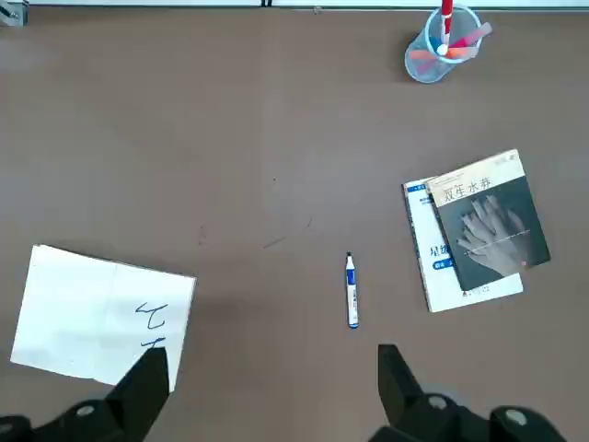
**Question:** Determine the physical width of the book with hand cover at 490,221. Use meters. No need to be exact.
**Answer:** 0.16 m or so.

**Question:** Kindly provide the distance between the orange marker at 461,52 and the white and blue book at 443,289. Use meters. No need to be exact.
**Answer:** About 0.39 m.

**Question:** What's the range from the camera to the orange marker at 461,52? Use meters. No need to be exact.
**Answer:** The orange marker at 461,52 sits about 0.55 m away.

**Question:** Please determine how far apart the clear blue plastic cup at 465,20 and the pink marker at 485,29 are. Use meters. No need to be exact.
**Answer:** 0.04 m

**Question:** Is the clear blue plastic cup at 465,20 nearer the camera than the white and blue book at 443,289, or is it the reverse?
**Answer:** The clear blue plastic cup, I think.

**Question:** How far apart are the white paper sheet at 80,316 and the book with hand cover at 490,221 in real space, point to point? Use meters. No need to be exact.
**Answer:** About 0.74 m apart.

